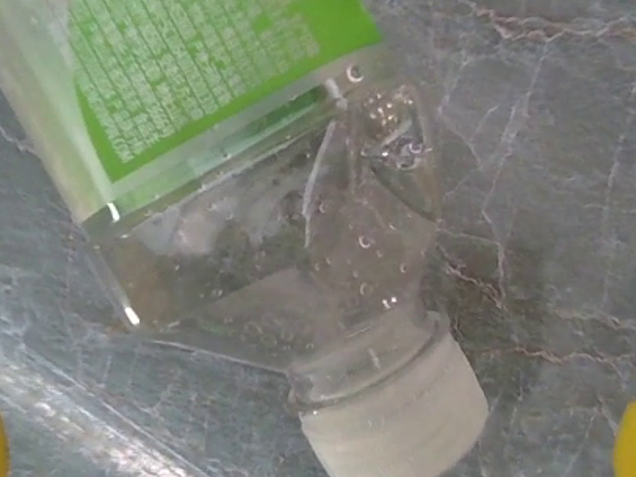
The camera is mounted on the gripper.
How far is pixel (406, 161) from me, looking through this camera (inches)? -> 3.6
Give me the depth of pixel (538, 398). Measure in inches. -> 5.6
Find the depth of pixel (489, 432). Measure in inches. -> 5.7
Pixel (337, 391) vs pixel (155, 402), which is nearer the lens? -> pixel (337, 391)
